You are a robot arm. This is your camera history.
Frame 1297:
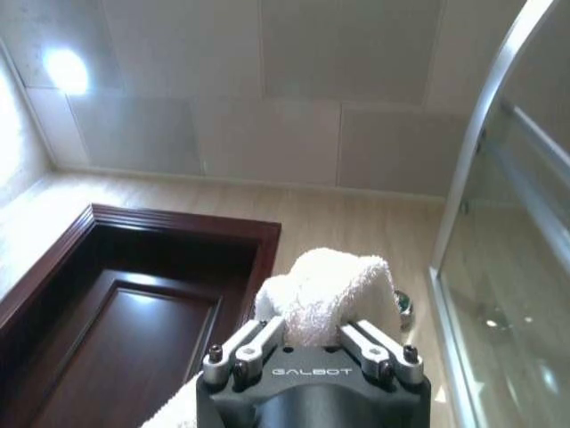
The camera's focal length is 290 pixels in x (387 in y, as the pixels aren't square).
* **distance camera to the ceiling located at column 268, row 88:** 113 centimetres
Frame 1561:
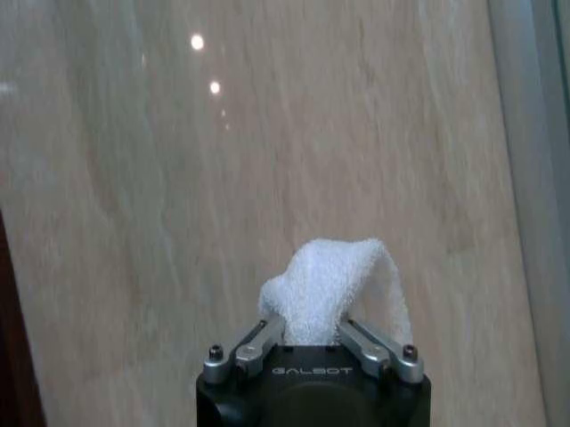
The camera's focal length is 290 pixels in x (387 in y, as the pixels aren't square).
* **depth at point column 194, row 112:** 27 centimetres
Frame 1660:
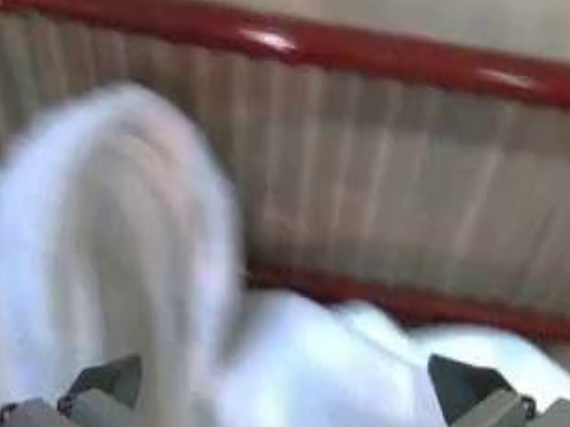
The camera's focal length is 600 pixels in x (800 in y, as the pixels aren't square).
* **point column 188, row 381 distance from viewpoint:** 31 centimetres
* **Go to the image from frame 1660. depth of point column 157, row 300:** 30 centimetres
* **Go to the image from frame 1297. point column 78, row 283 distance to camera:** 112 centimetres
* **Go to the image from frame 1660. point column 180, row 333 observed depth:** 31 centimetres
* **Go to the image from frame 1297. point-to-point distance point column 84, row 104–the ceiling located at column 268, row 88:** 86 centimetres
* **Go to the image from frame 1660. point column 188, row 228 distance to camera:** 31 centimetres
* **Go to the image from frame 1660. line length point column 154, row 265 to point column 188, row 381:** 5 centimetres
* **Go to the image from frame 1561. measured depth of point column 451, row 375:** 29 centimetres
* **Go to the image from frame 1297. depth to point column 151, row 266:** 117 centimetres
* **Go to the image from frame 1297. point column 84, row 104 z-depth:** 129 centimetres
